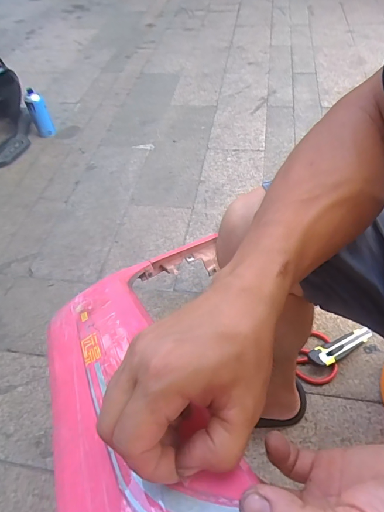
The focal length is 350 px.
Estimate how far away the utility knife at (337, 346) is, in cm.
70.1
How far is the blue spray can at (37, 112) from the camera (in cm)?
122.2
